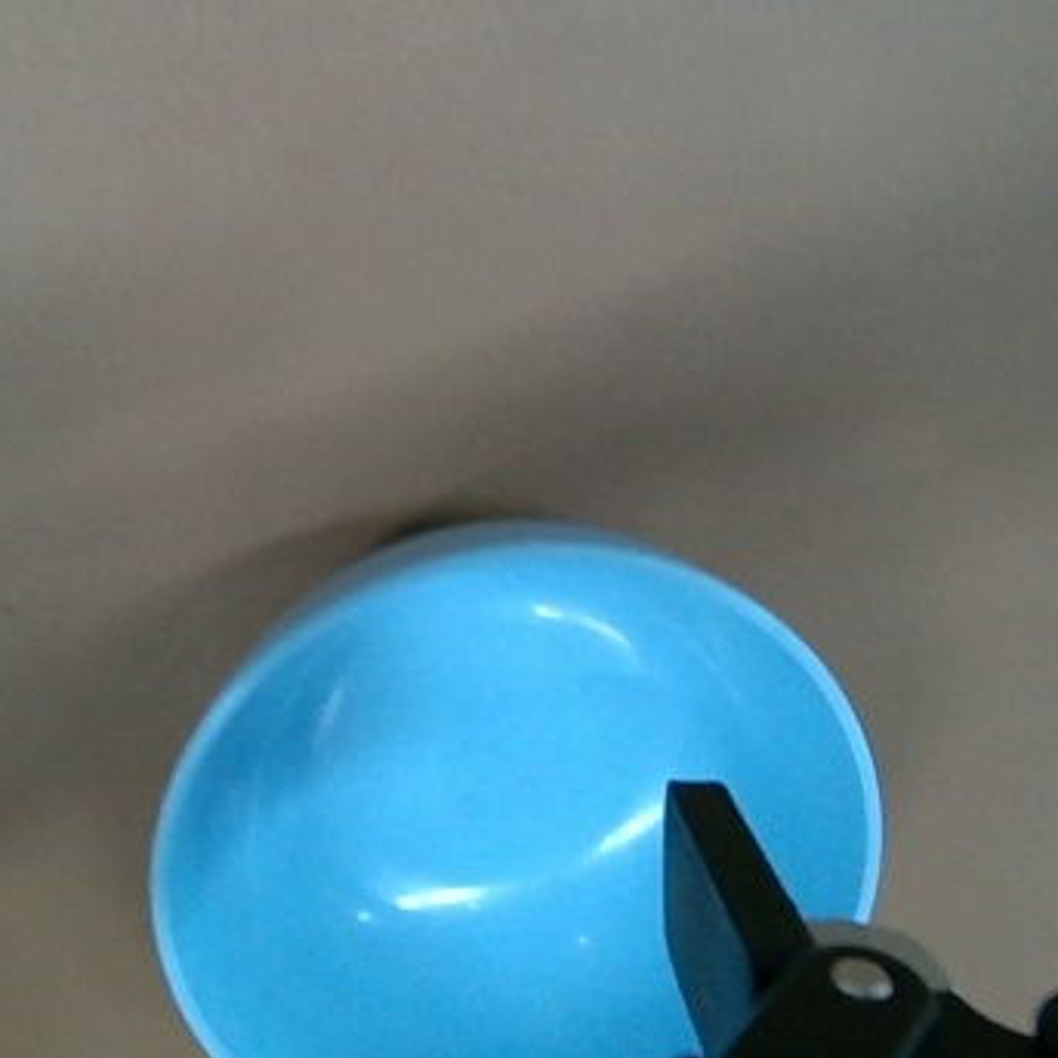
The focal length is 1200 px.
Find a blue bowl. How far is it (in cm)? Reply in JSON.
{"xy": [405, 868], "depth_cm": 26.3}
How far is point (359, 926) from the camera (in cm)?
25.4
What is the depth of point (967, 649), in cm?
27.2
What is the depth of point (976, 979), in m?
0.295
